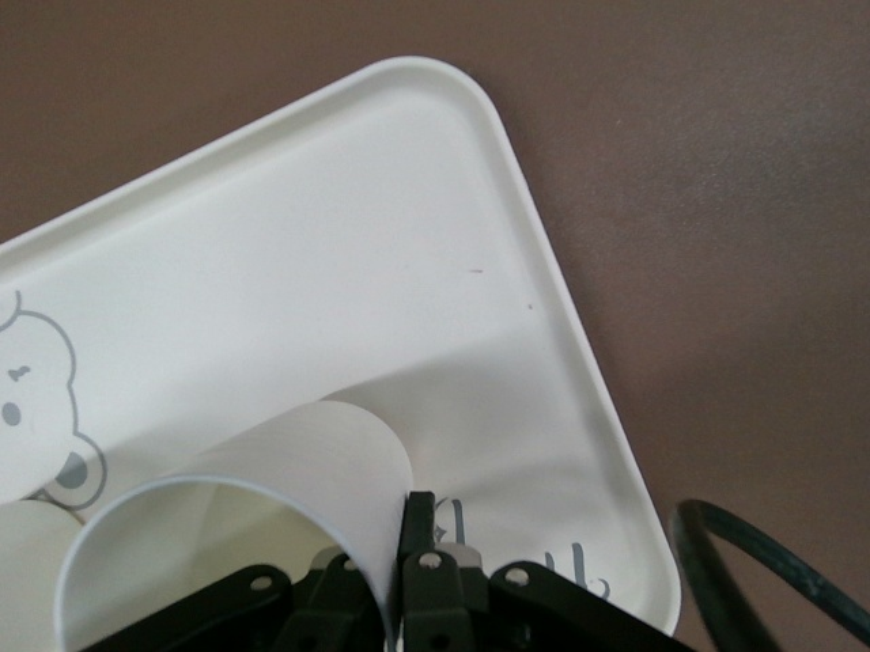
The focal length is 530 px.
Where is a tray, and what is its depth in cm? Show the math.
Location: (348, 250)
Edge pixels: (8, 241), (591, 353)
Size in pixels = sqrt((591 - 8)^2 + (353 - 241)^2) = 594 px
Real size: about 21.7 cm
Distance from the camera = focal length * real size / size in pixels = 530 * 21.7 / 594 = 19.4 cm
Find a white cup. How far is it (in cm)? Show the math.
Location: (316, 478)
Edge pixels: (86, 527), (400, 523)
Size in pixels = sqrt((400 - 86)^2 + (527 - 523)^2) = 314 px
Real size: about 7.2 cm
Distance from the camera = focal length * real size / size in pixels = 530 * 7.2 / 314 = 12.2 cm
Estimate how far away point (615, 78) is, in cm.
17.8
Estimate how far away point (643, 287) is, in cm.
18.0
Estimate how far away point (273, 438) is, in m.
0.135
